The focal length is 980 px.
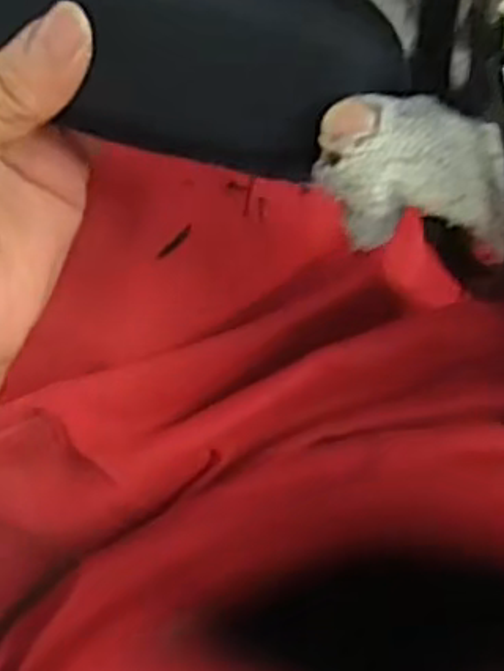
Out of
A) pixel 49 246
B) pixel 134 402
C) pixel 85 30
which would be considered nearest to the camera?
pixel 85 30

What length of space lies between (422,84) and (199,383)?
143mm

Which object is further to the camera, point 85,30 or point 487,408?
point 487,408

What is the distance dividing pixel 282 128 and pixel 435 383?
0.12 meters

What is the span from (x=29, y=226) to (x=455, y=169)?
132 mm

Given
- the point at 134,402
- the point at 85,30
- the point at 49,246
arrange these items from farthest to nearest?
the point at 134,402 > the point at 49,246 > the point at 85,30

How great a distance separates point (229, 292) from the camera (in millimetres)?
373

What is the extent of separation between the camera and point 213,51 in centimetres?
26.2

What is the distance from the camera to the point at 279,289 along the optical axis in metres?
0.39

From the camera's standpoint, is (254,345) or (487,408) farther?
(254,345)

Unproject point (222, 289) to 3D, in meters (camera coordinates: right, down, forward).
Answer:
(-0.011, -0.018, 0.372)

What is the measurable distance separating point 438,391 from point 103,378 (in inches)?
4.67

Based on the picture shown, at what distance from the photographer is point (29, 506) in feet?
1.16

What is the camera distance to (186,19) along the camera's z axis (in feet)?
0.84

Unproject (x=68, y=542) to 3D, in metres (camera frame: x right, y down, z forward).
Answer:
(-0.068, 0.076, 0.357)

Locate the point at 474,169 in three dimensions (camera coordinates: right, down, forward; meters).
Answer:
(0.058, -0.043, 0.256)

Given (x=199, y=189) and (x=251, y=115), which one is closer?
(x=251, y=115)

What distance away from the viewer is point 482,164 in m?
0.26

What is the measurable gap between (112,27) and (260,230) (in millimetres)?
143

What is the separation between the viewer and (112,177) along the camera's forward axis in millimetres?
336

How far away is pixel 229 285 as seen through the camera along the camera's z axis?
0.37 metres

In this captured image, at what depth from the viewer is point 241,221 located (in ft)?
1.26

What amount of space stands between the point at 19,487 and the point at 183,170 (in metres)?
0.13
